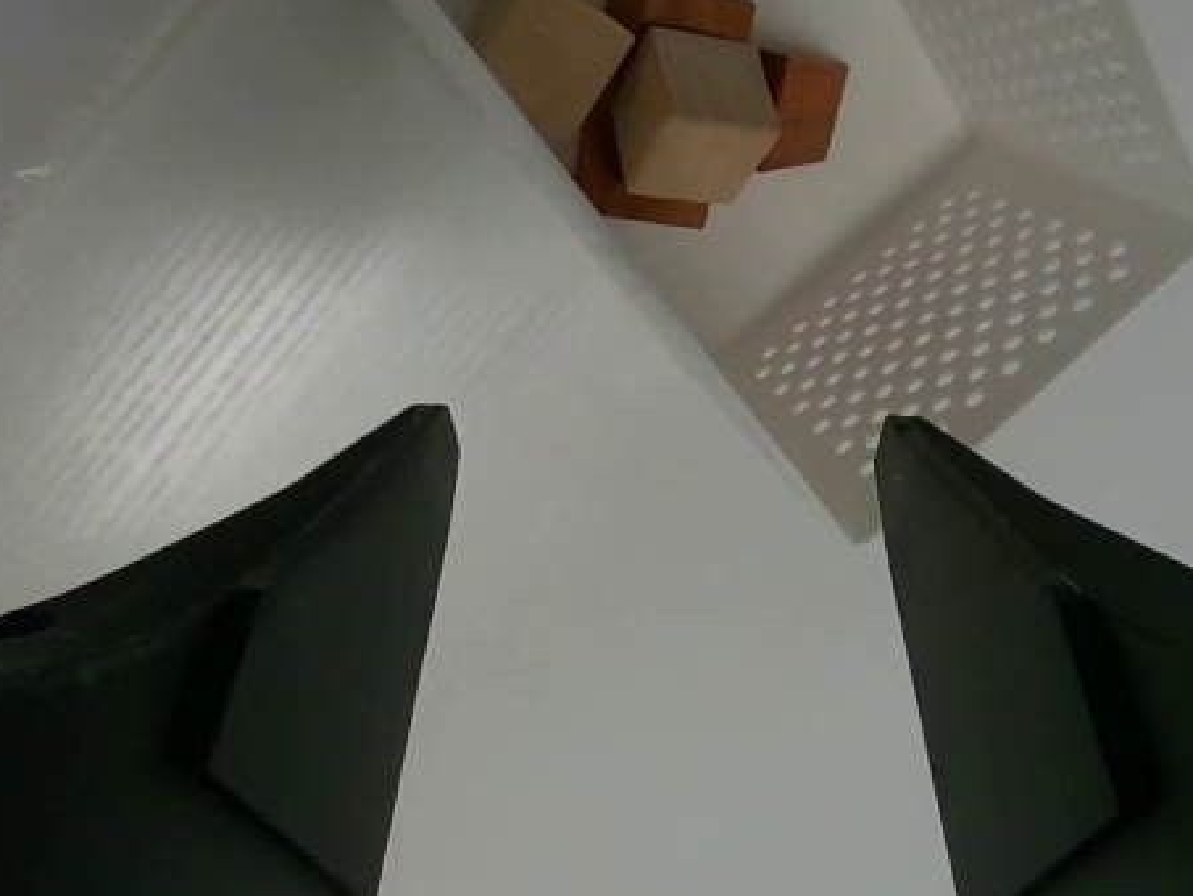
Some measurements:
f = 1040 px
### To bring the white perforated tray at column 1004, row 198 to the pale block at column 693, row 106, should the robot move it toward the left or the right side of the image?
left

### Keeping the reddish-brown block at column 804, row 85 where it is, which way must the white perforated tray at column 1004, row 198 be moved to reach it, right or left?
left

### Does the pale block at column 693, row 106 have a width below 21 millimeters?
no

